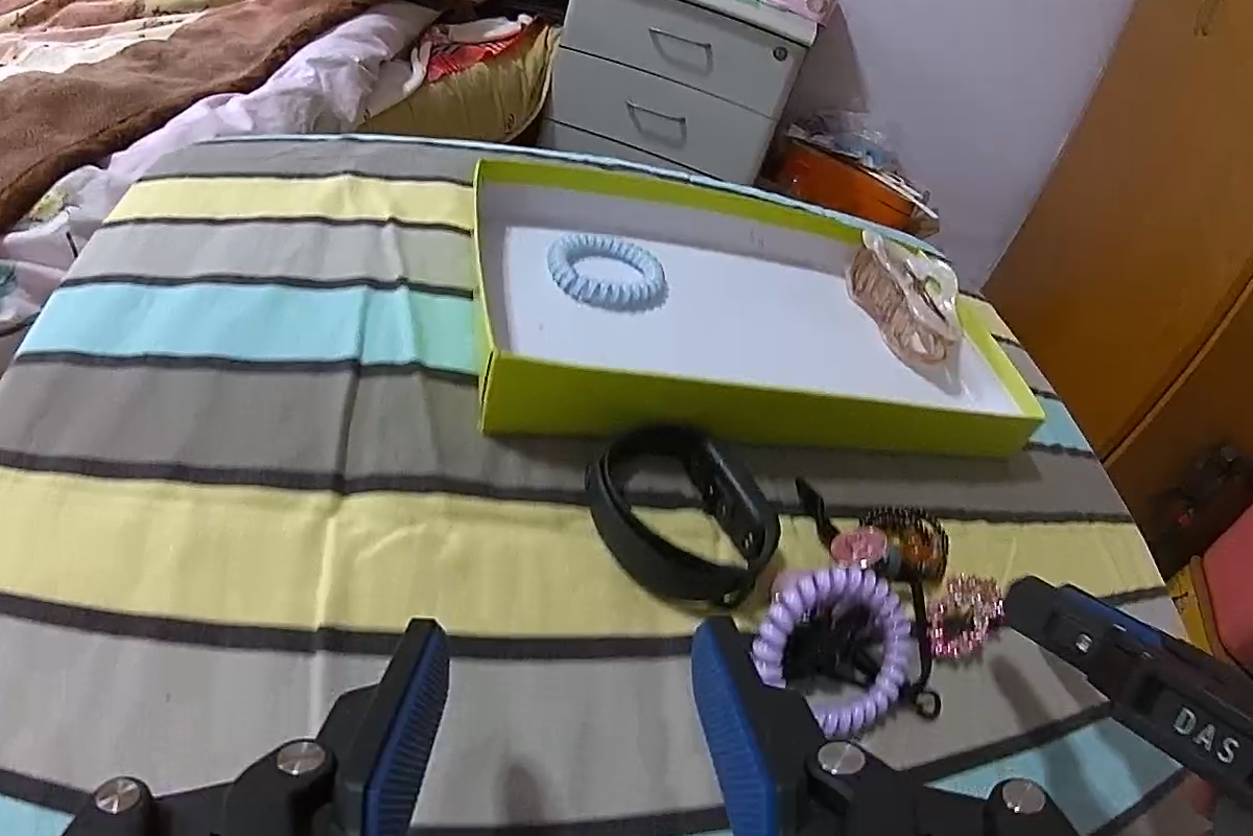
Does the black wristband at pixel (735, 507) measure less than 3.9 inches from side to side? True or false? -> True
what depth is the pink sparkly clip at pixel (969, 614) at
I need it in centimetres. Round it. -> It's roughly 20 centimetres from the lens.
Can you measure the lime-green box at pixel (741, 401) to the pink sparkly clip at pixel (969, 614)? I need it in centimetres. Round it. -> I'd say 12 centimetres.
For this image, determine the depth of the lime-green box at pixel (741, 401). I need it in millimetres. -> I'd estimate 217 millimetres.
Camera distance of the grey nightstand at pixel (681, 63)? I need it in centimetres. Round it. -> It's roughly 86 centimetres from the lens.
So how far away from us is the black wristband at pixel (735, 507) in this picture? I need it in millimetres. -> Close to 203 millimetres.
